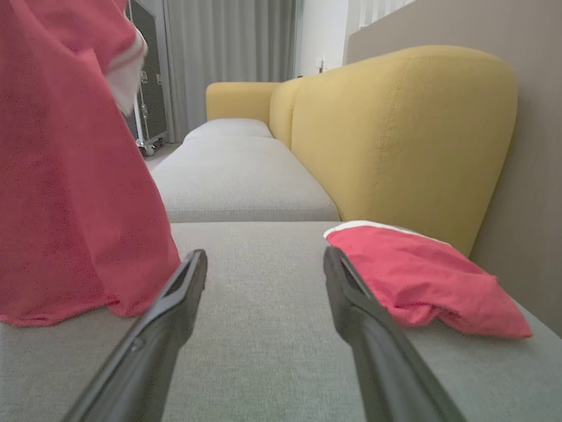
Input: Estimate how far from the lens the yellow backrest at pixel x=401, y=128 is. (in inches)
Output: About 24.1 in.
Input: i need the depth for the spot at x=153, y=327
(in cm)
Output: Approximately 7.0 cm.
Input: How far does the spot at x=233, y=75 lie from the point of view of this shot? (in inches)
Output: 136.7 in or so.
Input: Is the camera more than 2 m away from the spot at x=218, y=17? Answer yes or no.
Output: Yes
